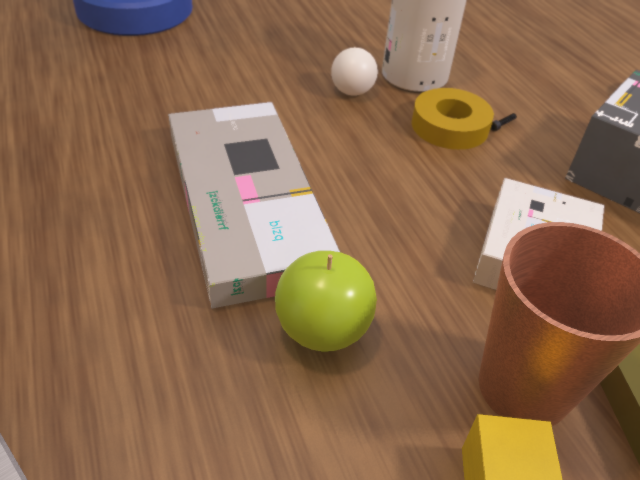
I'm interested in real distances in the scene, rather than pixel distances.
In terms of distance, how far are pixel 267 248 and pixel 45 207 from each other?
0.579ft

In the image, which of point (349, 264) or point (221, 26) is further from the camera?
point (221, 26)

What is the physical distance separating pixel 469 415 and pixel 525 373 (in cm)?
5.5

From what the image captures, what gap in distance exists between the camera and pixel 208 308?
0.395 meters

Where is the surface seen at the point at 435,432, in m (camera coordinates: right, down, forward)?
(0.064, 0.106, 0.343)

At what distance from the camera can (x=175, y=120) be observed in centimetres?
49.9

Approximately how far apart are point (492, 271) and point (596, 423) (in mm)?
110

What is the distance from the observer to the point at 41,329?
37.6 centimetres

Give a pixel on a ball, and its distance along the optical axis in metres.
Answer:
[354,71], 0.556 metres

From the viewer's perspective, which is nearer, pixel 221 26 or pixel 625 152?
pixel 625 152

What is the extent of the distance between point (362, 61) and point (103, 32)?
0.283 meters

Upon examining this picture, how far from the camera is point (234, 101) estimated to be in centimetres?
56.8

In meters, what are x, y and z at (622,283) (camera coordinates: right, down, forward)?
(0.156, 0.022, 0.320)

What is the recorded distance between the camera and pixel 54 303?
1.282 feet

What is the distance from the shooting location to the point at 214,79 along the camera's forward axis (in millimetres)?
593

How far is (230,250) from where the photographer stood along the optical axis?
39.9 cm

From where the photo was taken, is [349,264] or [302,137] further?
[302,137]

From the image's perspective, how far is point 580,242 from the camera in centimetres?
32.7
